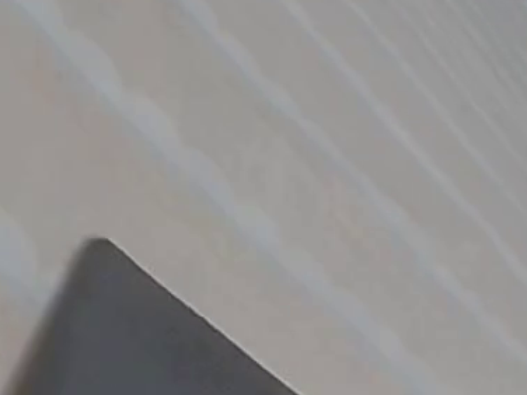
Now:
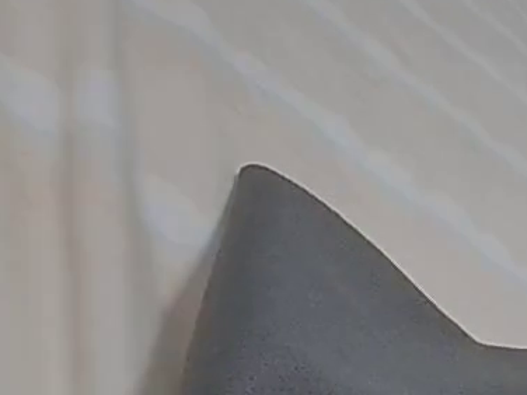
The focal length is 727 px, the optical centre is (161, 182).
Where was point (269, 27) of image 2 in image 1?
out of view
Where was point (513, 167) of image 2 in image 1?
out of view
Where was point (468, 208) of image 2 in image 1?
out of view
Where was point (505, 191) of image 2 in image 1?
out of view
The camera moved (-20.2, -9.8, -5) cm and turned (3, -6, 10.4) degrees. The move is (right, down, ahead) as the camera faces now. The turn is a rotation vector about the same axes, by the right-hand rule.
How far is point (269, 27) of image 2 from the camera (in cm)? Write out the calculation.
Match in image 1: out of view, so can't triangulate
Estimated depth ≈ 25.3 cm
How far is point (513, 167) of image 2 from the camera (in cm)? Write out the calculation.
Match in image 1: out of view, so can't triangulate
Estimated depth ≈ 31.7 cm
